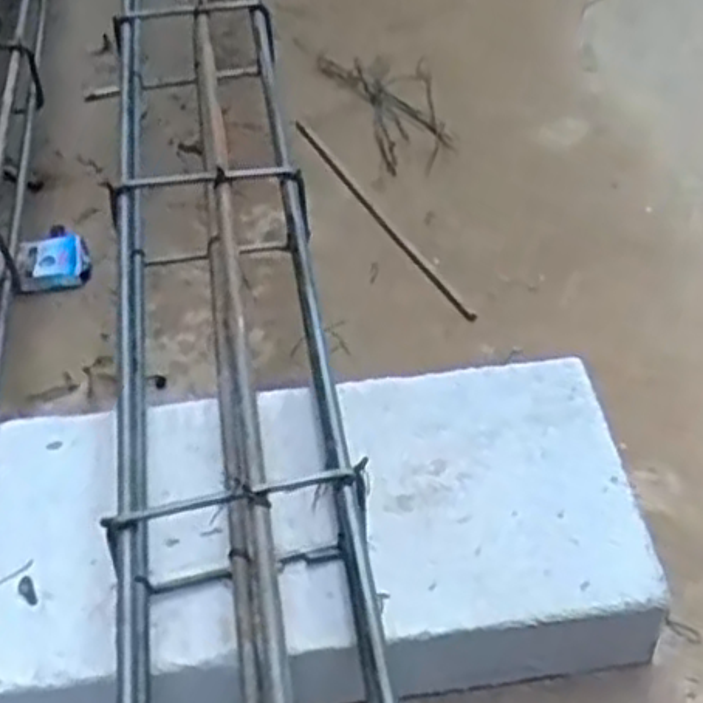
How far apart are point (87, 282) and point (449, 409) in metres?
0.38

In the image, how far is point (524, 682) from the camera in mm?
612

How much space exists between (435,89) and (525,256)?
10.80 inches

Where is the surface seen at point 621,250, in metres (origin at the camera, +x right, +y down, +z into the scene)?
(0.239, -0.090, 0.884)

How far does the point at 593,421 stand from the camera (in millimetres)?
661

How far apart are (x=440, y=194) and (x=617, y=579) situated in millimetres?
470

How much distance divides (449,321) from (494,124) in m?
0.27

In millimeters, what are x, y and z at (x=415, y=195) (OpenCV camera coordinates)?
(61, -148, 951)

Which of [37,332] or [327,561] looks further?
[37,332]

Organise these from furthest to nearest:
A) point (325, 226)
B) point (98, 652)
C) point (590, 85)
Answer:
point (590, 85) > point (325, 226) > point (98, 652)

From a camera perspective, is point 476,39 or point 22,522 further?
point 476,39

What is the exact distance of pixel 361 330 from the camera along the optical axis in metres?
0.82

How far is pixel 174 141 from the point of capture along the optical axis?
100.9cm

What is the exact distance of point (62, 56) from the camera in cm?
110.4

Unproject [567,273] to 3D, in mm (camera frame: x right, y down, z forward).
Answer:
(184, -67, 853)

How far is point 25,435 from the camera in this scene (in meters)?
0.67

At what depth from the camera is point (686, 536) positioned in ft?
2.22

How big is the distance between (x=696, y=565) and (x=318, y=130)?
1.856 feet

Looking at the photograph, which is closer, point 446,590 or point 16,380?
point 446,590

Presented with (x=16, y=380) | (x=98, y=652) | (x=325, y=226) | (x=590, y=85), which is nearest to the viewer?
(x=98, y=652)

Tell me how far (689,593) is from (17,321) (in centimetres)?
56.2

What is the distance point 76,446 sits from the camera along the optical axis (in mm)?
658

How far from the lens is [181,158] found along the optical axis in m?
0.99
